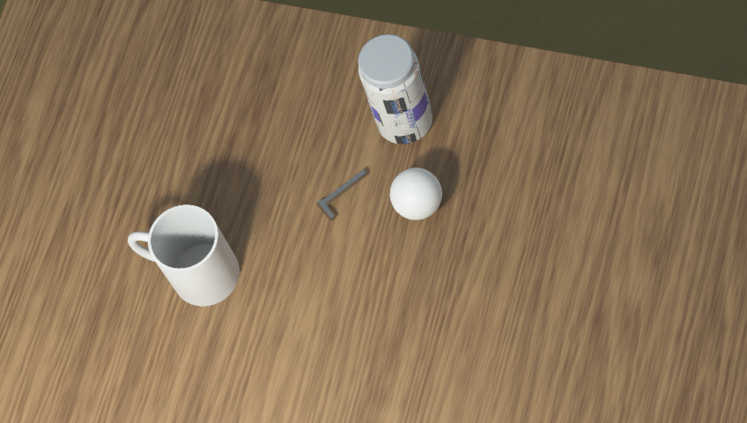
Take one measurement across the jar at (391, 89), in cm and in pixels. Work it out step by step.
True size ≈ 6.2 cm
Edges: (368, 98), (423, 79)
Size in the image = √((423 - 368)² + (98 - 79)²) = 58 px
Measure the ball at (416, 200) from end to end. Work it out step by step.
True size ≈ 5.5 cm
Edges: (416, 168), (416, 219)
Size in the image = 219 - 168 = 51 px
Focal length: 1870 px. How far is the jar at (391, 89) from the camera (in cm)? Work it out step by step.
Depth = focal length · true size / size in the image = 1870 · 6.2 / 58 = 199.9 cm
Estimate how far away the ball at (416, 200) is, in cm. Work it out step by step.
Depth = focal length · true size / size in the image = 1870 · 5.5 / 51 = 201.7 cm
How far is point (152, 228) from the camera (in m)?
1.98
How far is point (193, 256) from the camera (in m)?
2.07
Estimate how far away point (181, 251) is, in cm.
206.8
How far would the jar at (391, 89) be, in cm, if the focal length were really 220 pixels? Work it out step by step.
Depth = focal length · true size / size in the image = 220 · 6.2 / 58 = 23.5 cm
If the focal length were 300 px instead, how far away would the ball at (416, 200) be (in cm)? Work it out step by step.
Depth = focal length · true size / size in the image = 300 · 5.5 / 51 = 32.4 cm
